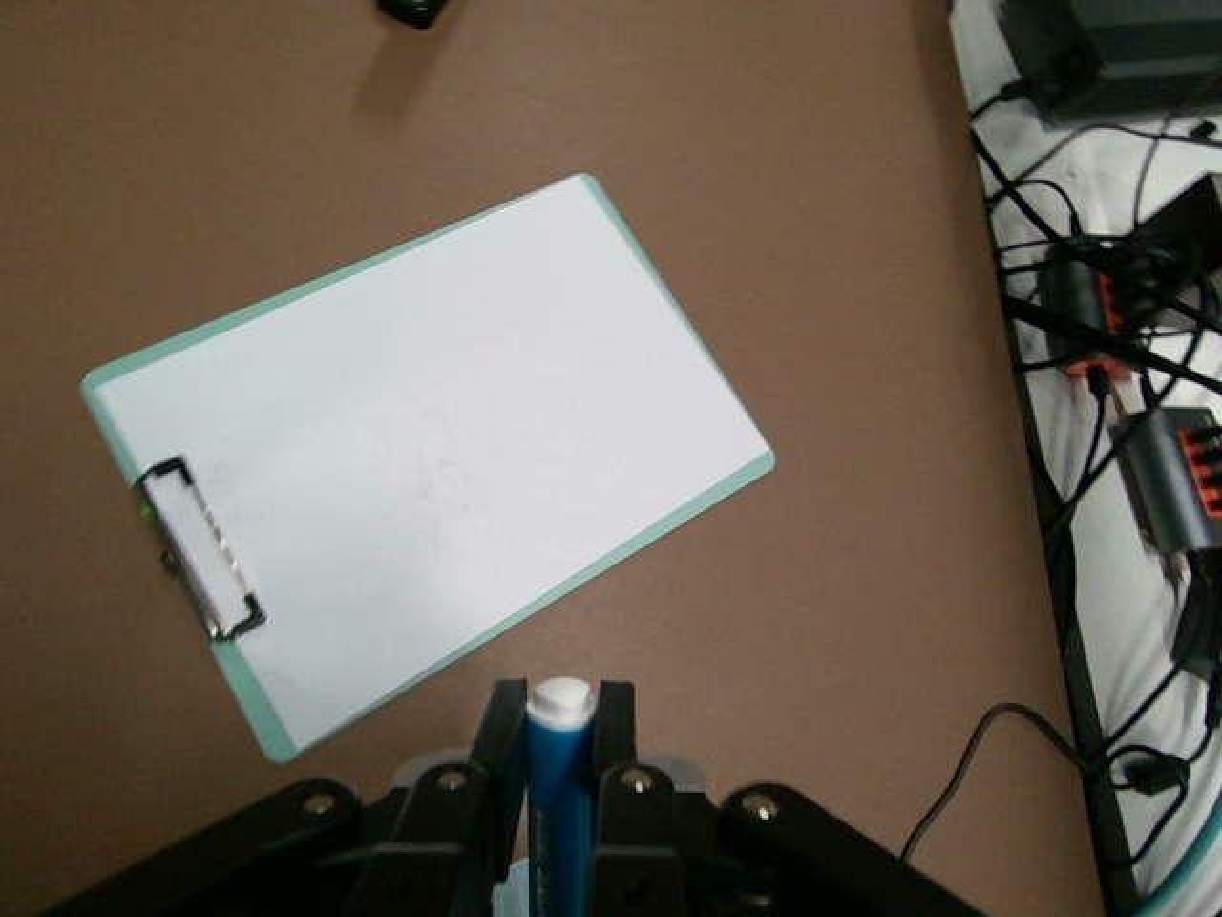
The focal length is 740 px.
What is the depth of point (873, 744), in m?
0.403
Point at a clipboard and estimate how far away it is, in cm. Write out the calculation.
Position in the image: (384, 459)
Endpoints: (179, 572), (663, 283)
Apparent size = √((663 − 179)² + (572 − 283)²) = 564 px
Actual size ≈ 30.7 cm
Distance = focal length × actual size / apparent size = 740 × 30.7 / 564 = 40.3 cm
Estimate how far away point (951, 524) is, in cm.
45.1
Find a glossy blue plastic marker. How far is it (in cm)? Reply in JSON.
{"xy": [562, 702], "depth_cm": 14.8}
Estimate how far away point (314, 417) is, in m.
0.391
